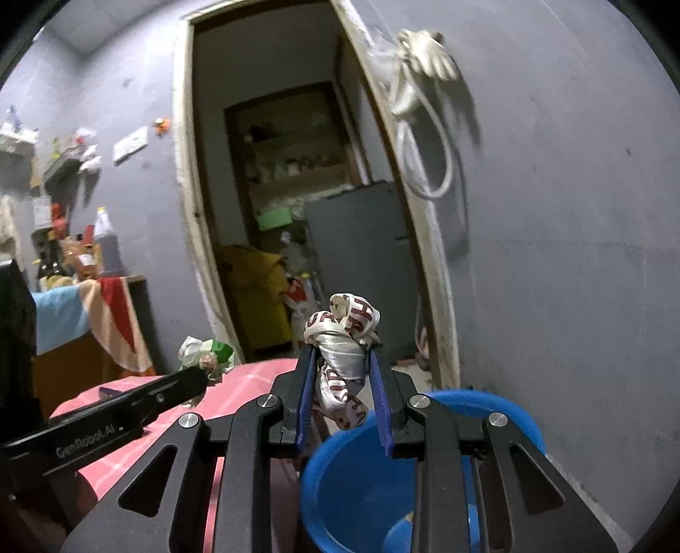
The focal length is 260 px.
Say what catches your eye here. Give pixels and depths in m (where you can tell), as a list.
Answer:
- basin (352, 481): 0.285 m
- open doorway (298, 192): 1.933 m
- grey wall (573, 255)

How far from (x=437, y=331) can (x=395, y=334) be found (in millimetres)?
353

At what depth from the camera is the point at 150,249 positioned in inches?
27.42

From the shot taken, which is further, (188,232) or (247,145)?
(247,145)

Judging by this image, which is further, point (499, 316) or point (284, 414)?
point (499, 316)

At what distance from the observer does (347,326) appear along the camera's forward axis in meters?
0.110

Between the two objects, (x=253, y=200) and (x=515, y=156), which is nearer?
(x=515, y=156)

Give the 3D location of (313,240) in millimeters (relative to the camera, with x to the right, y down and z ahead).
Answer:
(-100, -182, 1085)

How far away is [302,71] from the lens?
62.88 inches

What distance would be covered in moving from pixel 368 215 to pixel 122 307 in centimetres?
99.9

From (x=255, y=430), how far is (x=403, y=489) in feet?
1.394

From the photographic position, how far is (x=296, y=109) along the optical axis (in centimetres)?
183.7

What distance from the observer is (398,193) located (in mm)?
862

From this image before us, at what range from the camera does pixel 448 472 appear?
46 mm

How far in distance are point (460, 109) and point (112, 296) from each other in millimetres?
1070

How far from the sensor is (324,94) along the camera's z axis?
179.8 cm

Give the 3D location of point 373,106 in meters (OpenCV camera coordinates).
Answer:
(0.134, -0.649, 0.791)

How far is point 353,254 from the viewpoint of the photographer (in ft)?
3.660
